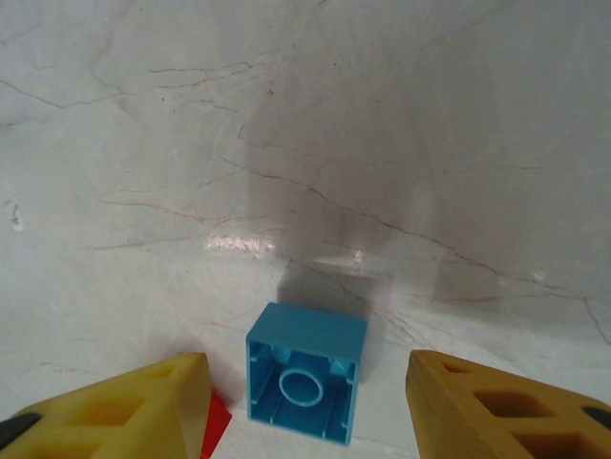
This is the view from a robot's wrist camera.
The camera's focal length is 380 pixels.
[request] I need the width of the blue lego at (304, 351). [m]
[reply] 0.031 m.
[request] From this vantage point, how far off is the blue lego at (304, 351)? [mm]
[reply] 98 mm.
